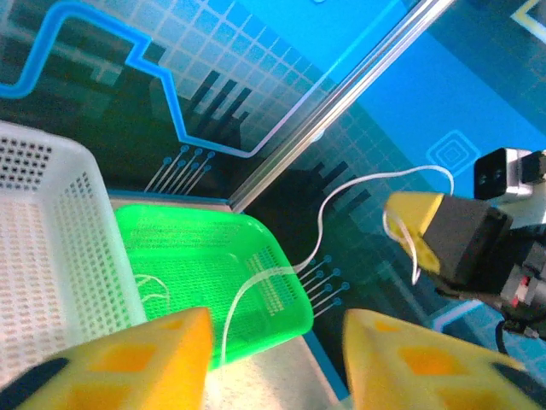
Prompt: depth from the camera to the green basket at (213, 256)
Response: 27.4 inches.

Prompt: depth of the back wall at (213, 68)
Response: 21.4 inches.

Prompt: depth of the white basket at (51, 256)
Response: 18.1 inches.

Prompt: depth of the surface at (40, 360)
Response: 14.8 inches.

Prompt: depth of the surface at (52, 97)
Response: 17.5 inches.

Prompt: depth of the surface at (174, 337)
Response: 2.9 inches.

